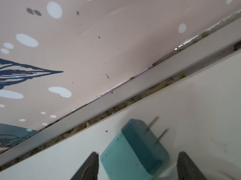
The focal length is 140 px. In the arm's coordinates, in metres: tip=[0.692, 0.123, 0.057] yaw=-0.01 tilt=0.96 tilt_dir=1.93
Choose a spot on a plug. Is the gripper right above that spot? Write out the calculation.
Plug: at (134, 158)
Going straight down, the gripper lands at: (141, 157)
Offset right in the image ≈ -0.007 m
Offset up in the image ≈ -0.001 m
Image right, in the arm's axes = (cos(yaw), sin(yaw)) = (cos(-0.01), sin(-0.01)) = (1.000, -0.010)
Image up, in the arm's axes = (-sin(yaw), cos(yaw)) = (0.010, 1.000)
Move = offset right × image right + offset up × image up = -0.007 × (1.000, -0.010) + (-0.001) × (0.010, 1.000) = (-0.007, -0.001) m
Goal = tip + move = (0.692, 0.123) + (-0.007, -0.001) = (0.685, 0.122) m
Length of the move = √((-0.007)² + (-0.001)²) = 0.007 m
Lined up (within 0.02 m)? 0.007 < 0.02, so yes
